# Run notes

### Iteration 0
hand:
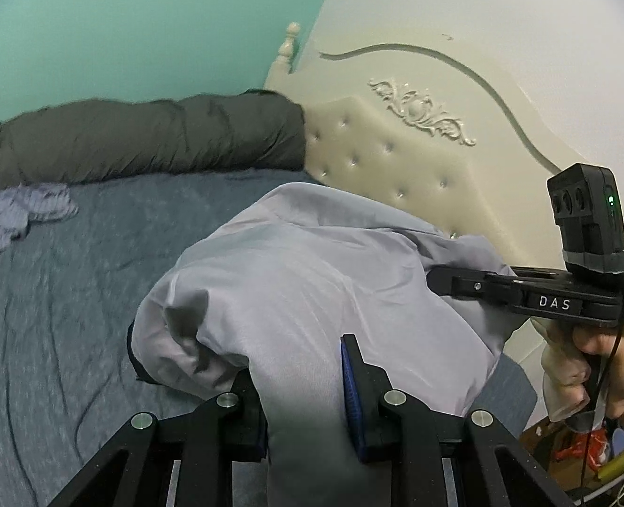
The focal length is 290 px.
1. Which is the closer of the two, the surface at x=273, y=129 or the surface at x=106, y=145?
The surface at x=106, y=145, I think.
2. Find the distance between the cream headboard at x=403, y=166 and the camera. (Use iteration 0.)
Roughly 75.4cm.

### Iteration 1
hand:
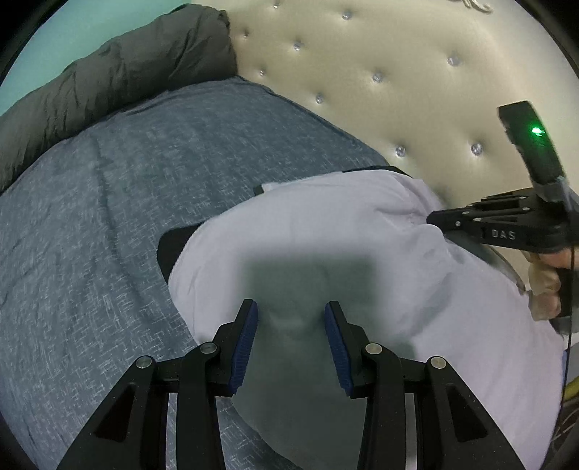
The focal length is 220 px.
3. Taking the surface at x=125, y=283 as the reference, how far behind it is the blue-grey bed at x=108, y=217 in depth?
Looks like 3.2cm.
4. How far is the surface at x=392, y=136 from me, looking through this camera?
Roughly 30.5cm.
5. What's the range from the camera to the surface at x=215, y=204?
It's roughly 26.0cm from the lens.
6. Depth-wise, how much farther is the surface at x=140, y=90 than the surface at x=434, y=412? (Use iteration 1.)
Roughly 28.1cm.
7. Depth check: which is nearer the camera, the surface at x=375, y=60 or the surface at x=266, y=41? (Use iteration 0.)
The surface at x=375, y=60 is closer to the camera.
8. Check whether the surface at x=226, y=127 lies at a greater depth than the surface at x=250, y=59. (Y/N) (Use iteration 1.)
N
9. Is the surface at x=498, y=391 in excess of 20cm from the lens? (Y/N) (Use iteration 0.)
Y
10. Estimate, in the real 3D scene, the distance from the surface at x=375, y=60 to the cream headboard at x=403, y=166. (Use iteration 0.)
The distance is about 35.6cm.
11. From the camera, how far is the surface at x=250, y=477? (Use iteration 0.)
Depth: 28.8cm.
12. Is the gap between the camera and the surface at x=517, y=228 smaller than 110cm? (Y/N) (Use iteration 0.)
Y
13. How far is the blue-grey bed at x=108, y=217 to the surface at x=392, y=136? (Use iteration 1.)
They're about 43.6cm apart.
